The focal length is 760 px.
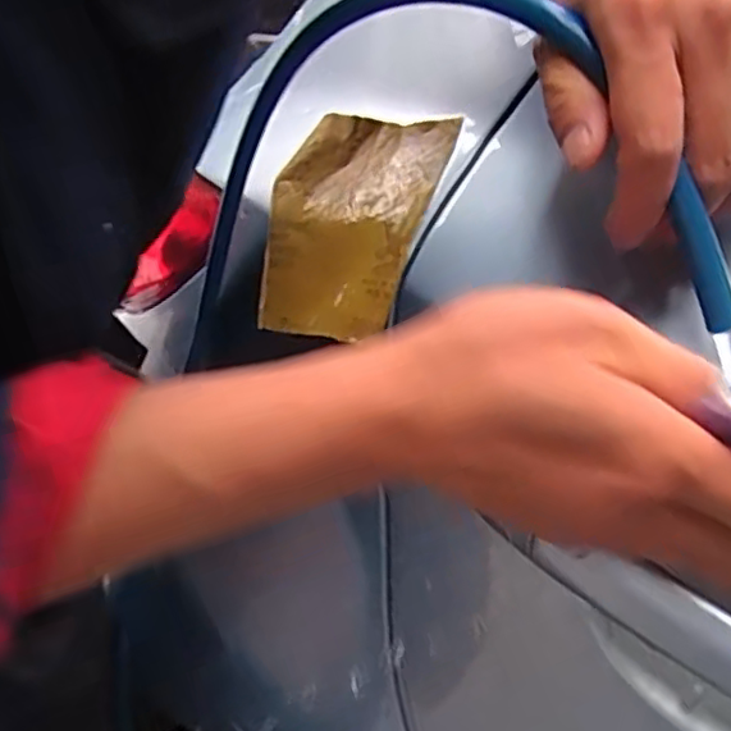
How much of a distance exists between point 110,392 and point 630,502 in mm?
168

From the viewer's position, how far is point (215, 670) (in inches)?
20.26

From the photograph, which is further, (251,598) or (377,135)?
(251,598)

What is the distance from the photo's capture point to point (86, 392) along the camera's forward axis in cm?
24.6

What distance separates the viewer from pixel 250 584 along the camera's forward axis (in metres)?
0.499

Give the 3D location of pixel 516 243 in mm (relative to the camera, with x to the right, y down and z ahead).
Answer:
(74, -60, 375)

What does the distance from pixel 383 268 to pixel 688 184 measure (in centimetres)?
16.4

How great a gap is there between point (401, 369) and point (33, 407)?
0.380 feet

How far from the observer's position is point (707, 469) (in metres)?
0.228

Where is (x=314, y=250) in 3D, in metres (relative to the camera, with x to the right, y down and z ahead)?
(-0.029, -0.065, 0.430)

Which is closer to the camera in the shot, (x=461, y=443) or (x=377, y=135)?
(x=461, y=443)

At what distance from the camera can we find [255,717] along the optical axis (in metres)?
0.493

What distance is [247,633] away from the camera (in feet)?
1.641

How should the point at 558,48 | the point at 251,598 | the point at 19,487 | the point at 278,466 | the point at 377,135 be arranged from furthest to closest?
1. the point at 251,598
2. the point at 377,135
3. the point at 558,48
4. the point at 278,466
5. the point at 19,487

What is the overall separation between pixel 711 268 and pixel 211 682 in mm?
419

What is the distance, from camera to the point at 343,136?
45.3cm

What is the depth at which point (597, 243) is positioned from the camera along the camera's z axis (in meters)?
0.349

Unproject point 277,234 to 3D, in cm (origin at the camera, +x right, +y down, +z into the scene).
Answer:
(-5.2, -7.6, 44.4)

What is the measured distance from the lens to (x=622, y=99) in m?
0.261

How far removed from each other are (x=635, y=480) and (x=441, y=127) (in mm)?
263

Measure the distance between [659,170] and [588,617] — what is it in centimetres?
19.3

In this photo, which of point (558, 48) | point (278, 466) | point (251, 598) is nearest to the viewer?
point (278, 466)
